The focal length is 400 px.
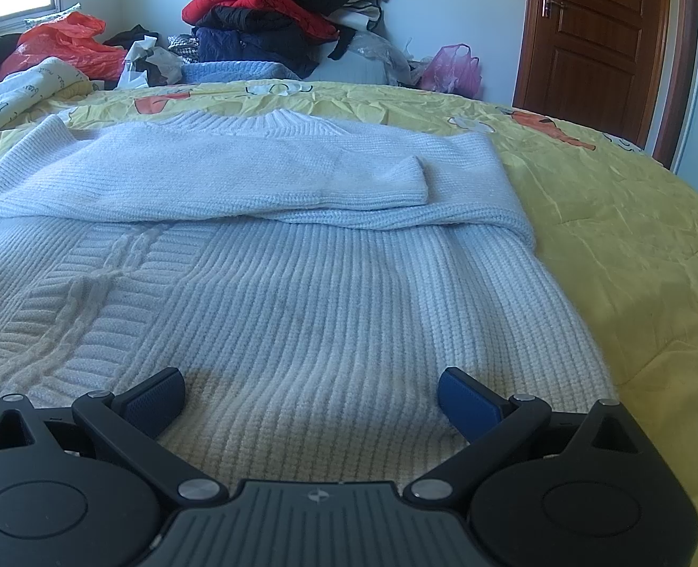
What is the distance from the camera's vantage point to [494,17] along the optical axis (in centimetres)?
169.5

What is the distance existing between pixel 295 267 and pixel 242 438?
97 millimetres

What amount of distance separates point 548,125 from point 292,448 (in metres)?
0.62

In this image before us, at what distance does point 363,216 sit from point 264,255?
0.06 metres

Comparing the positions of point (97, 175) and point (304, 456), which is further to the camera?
point (97, 175)

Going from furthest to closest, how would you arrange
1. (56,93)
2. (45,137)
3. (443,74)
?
1. (443,74)
2. (56,93)
3. (45,137)

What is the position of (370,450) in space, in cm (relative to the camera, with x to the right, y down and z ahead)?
(0.8, 5.6, 12.4)

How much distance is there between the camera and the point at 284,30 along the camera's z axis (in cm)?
136.6

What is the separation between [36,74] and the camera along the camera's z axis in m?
0.47

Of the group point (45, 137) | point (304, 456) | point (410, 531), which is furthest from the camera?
point (45, 137)

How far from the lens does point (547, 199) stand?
0.972 feet

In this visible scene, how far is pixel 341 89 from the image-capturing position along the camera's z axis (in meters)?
0.56

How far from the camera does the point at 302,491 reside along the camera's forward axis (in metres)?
0.06

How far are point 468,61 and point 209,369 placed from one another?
6.517ft

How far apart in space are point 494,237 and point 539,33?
2.17 meters

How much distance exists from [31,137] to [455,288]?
419 mm

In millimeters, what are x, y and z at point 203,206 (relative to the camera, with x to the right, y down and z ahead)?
(-84, -45, 214)

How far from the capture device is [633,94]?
1.66 meters

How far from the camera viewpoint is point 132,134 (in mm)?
300

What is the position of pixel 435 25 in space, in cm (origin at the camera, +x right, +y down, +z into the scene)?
(50.4, -140.8, 180.4)

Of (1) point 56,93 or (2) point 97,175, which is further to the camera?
(1) point 56,93

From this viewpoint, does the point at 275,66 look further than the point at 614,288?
Yes

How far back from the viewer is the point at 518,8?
162.4cm
